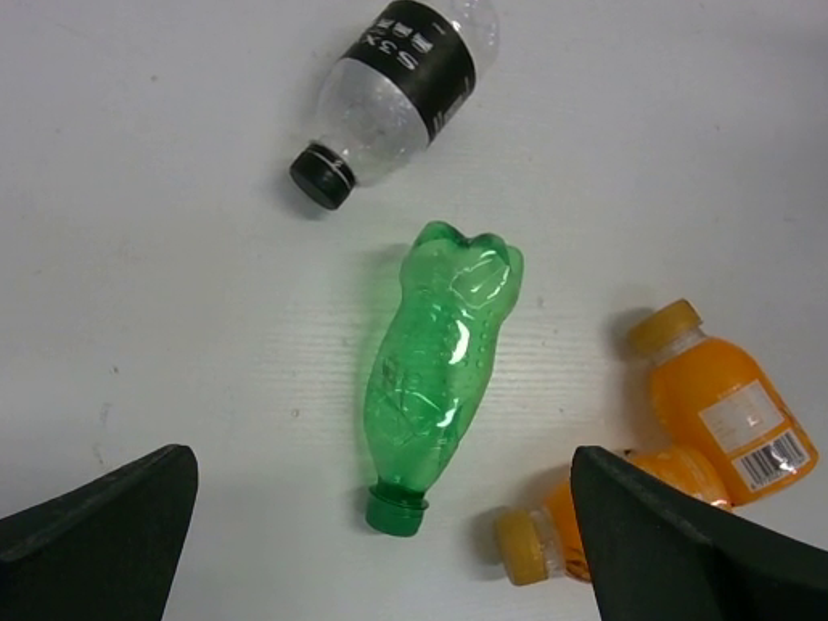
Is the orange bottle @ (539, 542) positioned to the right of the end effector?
yes

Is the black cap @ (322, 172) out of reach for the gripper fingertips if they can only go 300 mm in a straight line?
no

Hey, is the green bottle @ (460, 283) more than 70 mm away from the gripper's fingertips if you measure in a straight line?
yes

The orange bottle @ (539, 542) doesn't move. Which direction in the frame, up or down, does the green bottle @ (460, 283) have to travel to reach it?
down

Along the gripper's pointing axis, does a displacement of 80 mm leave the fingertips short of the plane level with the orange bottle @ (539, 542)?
no

